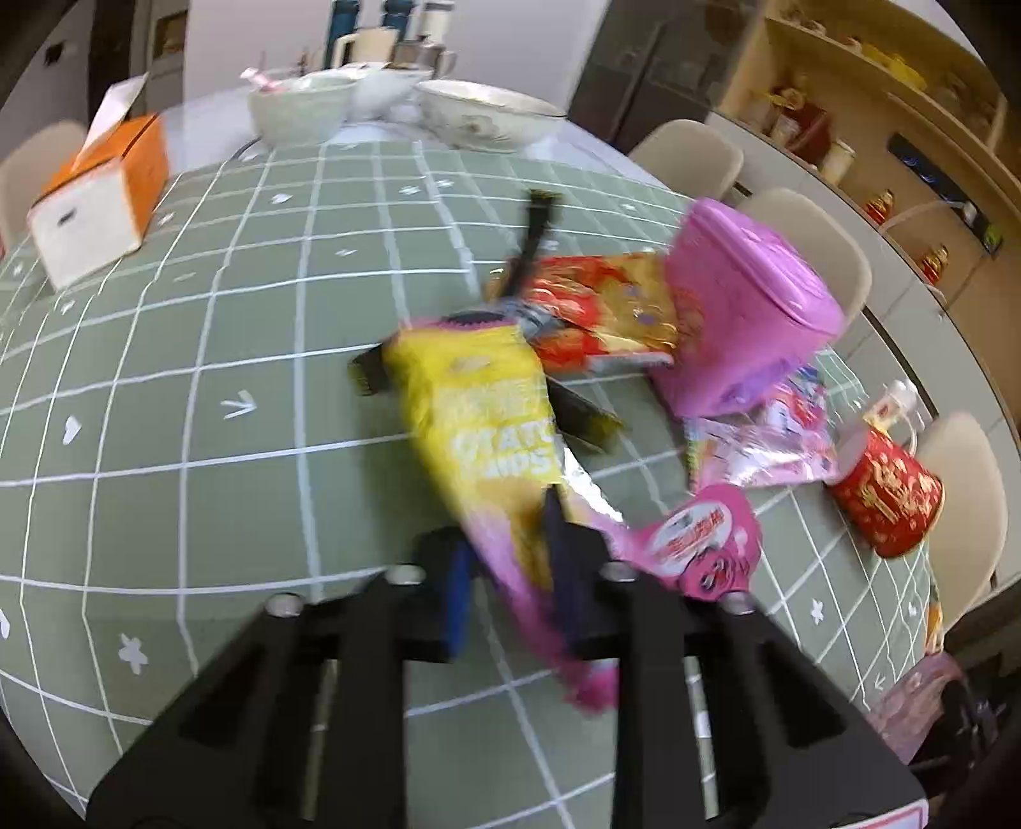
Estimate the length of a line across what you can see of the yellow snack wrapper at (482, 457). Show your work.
True span ≈ 3.7 cm
Edges: (431, 475), (554, 433)
Apparent span = √((554 - 431)² + (475 - 433)²) = 130 px
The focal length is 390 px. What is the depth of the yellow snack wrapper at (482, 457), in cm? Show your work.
Distance from the camera = focal length × true span / apparent span = 390 × 3.7 / 130 = 11.1 cm
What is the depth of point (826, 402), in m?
0.26
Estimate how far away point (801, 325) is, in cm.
12.3
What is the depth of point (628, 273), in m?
0.18
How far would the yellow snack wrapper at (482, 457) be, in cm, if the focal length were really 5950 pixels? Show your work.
Distance from the camera = focal length × true span / apparent span = 5950 × 3.7 / 130 = 169.3 cm
